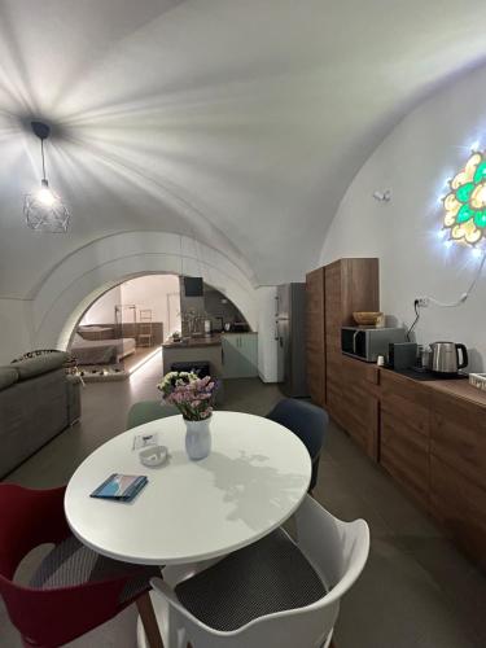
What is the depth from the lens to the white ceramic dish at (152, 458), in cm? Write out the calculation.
Edge pixels: (138, 456), (168, 456)
True size across the view ≈ 14.4 cm
Size in pixels = 168 − 138 = 30 px
Focal length ≈ 280 px
Depth = focal length × true size / size in pixels = 280 × 14.4 / 30 = 134.4 cm
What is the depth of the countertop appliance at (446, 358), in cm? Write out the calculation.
Edge pixels: (430, 358), (468, 358)
True size across the view ≈ 28.1 cm
Size in pixels = 468 − 430 = 38 px
Depth = focal length × true size / size in pixels = 280 × 28.1 / 38 = 207.1 cm
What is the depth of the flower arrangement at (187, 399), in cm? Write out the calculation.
Edge pixels: (158, 388), (215, 388)
True size across the view ≈ 27.0 cm
Size in pixels = 215 − 158 = 57 px
Depth = focal length × true size / size in pixels = 280 × 27.0 / 57 = 132.6 cm
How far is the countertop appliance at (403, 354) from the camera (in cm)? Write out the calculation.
Edge pixels: (387, 356), (418, 356)
True size across the view ≈ 27.1 cm
Size in pixels = 418 − 387 = 31 px
Depth = focal length × true size / size in pixels = 280 × 27.1 / 31 = 244.8 cm
